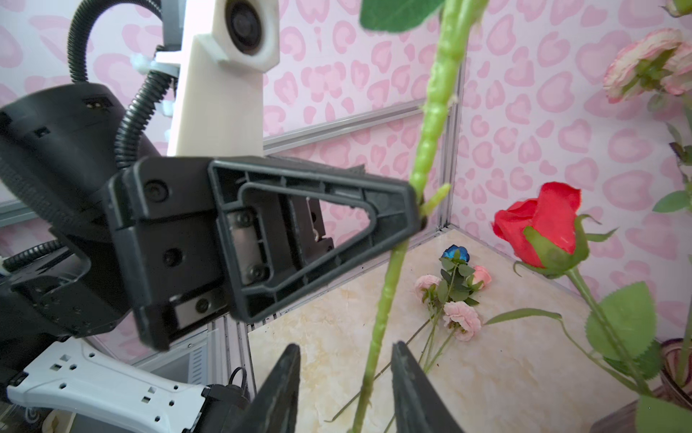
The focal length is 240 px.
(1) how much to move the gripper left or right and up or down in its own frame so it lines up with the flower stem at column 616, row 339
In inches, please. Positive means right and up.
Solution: (6.9, -1.8)
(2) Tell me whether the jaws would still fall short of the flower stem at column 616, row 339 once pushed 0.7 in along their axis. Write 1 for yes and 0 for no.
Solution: 1
